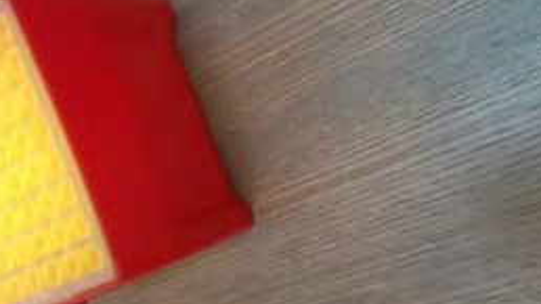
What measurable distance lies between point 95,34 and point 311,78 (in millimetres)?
62

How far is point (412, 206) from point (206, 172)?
0.067m

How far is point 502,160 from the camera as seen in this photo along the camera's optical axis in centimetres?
18.2

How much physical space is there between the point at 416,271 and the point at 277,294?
52mm

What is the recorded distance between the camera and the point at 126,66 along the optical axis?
0.695ft

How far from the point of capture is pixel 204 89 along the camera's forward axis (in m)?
0.235

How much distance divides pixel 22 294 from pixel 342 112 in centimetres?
10.7

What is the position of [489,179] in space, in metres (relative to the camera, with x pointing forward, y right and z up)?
(0.184, 0.061, -0.007)

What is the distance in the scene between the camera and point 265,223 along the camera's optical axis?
230 mm

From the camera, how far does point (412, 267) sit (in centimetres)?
20.1

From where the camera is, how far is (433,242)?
19.6cm

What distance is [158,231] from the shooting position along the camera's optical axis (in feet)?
0.653

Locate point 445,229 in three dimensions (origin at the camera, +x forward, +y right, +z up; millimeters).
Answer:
(193, 51, -22)

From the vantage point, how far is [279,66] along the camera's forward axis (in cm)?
21.8

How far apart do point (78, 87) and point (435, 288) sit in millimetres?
114

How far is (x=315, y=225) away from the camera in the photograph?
219 millimetres

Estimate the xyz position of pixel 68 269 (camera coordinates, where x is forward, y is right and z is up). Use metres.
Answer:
(0.197, -0.054, -0.033)

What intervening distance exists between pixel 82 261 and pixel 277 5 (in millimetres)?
94
